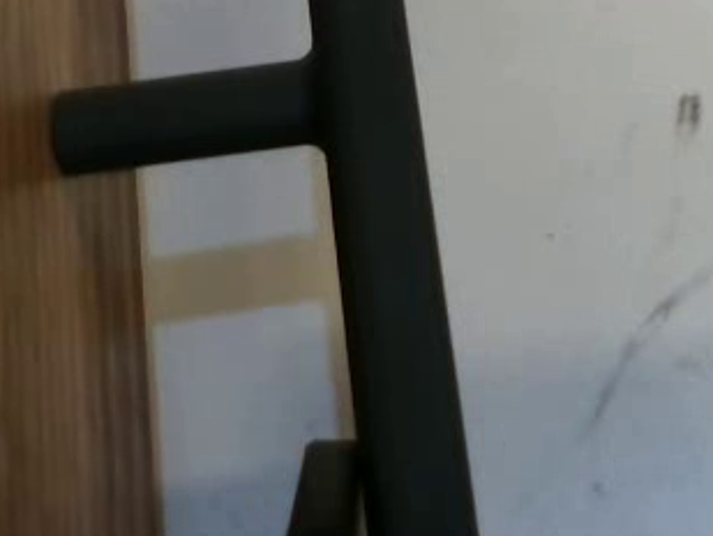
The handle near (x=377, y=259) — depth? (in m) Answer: About 0.184 m.
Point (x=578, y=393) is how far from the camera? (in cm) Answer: I'd estimate 25.7 cm.
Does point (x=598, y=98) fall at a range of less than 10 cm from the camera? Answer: nope
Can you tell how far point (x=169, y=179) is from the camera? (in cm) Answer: Roughly 28.5 cm from the viewpoint.
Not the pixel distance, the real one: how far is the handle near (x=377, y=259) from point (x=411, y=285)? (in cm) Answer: About 0.6 cm.
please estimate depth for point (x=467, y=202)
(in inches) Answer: Depth: 10.8 in.
